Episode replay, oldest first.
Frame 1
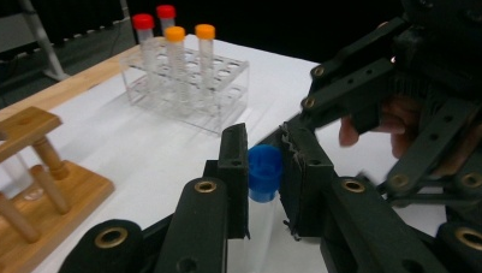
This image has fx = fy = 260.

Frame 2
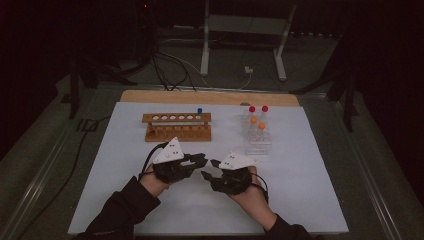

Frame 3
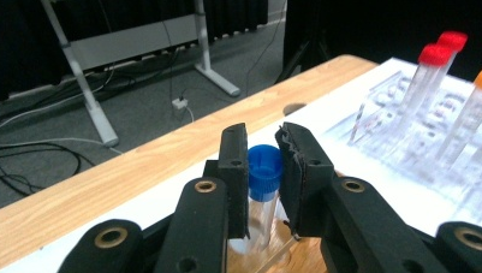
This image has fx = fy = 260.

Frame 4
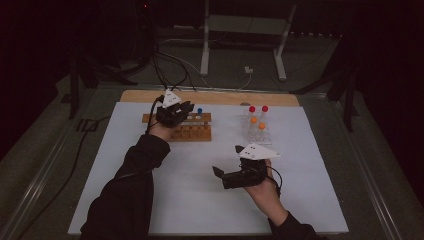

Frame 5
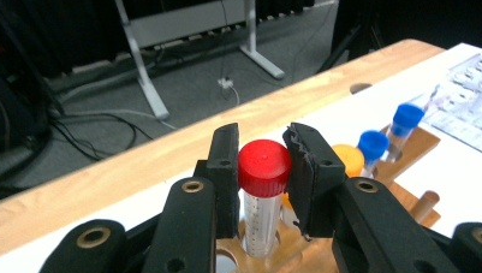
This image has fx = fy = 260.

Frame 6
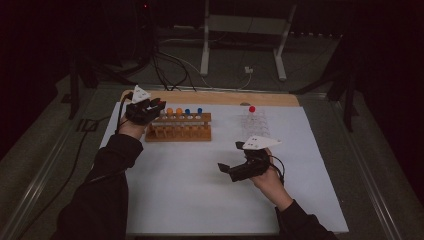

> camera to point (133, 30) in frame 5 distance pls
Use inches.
55
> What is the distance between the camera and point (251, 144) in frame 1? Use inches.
13
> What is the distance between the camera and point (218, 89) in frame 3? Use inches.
64
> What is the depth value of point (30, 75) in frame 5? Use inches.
47
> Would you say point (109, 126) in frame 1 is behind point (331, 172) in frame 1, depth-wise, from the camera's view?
Yes.
